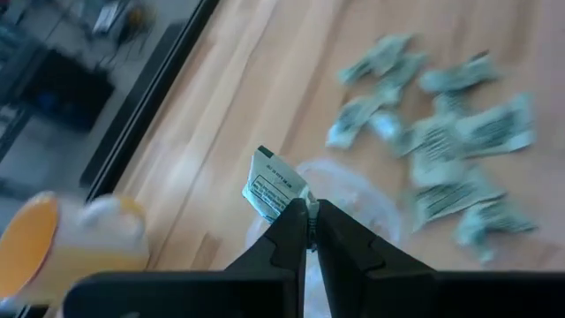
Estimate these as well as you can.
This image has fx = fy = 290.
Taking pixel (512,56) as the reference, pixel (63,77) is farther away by 1.888 m.
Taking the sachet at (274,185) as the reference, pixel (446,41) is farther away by 0.133 m.
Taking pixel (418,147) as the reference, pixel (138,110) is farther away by 0.188 m.
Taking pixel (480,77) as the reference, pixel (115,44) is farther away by 2.452 m.
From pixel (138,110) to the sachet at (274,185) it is 0.360 m.
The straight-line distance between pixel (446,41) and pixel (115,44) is 3.141 m.
